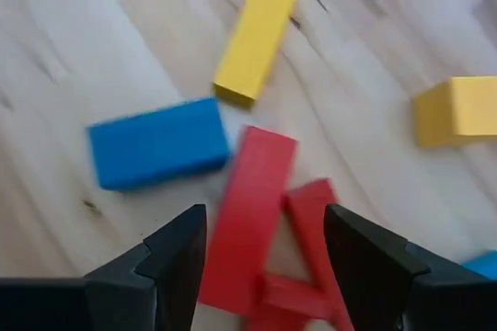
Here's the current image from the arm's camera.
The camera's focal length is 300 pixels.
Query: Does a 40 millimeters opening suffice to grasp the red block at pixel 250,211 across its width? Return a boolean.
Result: True
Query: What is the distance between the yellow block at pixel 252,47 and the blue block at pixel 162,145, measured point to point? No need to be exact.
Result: 72 millimeters.
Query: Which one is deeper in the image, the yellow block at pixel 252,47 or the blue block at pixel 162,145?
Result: The yellow block.
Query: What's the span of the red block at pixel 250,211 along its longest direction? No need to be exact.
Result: 88 millimeters.
